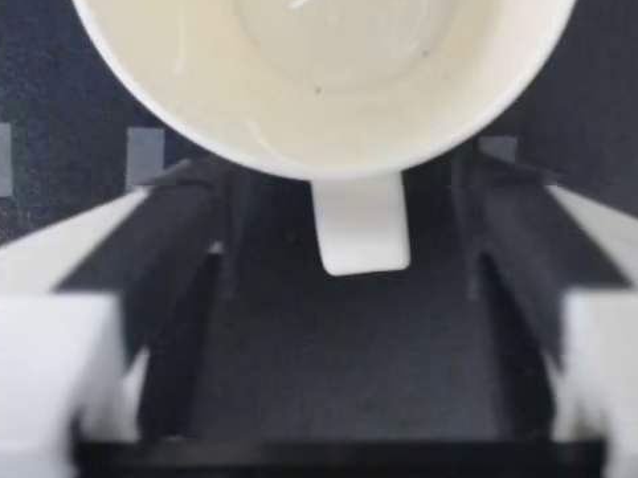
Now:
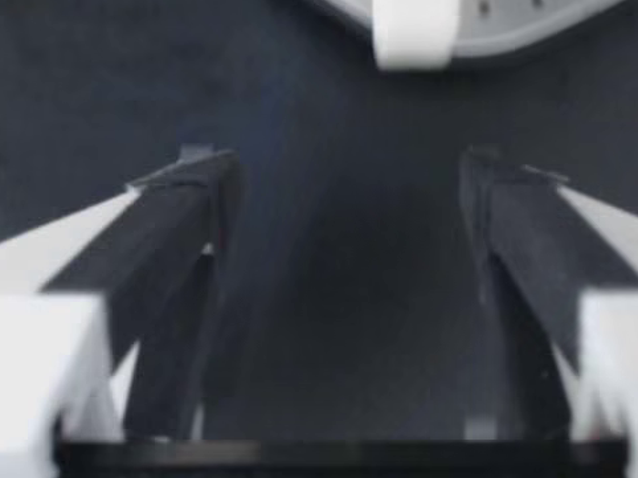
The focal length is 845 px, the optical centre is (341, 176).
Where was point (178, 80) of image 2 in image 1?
out of view
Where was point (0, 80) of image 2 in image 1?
out of view
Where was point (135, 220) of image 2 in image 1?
on the gripper
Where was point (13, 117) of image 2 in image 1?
out of view
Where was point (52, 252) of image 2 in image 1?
on the gripper
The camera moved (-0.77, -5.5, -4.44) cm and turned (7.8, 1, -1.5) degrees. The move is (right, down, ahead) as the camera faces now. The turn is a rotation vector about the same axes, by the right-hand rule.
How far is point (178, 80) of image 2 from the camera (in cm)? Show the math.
Same point in image 1: out of view, so can't triangulate
Depth ≈ 26.0 cm
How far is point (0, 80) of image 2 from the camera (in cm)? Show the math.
Same point in image 1: out of view, so can't triangulate
Depth ≈ 26.0 cm
